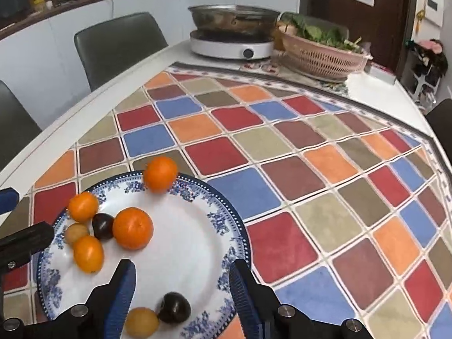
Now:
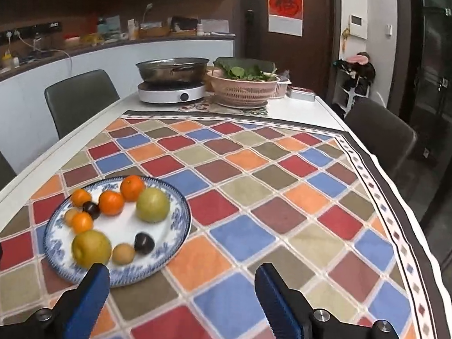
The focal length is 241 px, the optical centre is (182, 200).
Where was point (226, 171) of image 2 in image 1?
[305, 180]
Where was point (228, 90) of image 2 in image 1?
[304, 53]
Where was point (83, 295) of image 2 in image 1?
on the gripper
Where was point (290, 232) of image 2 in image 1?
[372, 306]
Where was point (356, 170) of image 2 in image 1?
[445, 203]
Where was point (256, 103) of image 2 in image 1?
[336, 76]
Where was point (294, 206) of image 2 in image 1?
[383, 257]
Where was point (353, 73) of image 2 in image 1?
[425, 59]
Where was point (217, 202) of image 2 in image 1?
[289, 238]
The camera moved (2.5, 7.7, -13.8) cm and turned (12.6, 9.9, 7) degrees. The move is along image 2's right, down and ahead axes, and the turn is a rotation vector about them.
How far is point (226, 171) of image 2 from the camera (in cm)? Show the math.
Same point in image 1: (305, 180)
Lens distortion: too large to triangulate
Depth ~ 44.1 cm
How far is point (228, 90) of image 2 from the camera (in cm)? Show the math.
Same point in image 1: (304, 53)
Lens distortion: too large to triangulate
Depth ~ 68.3 cm
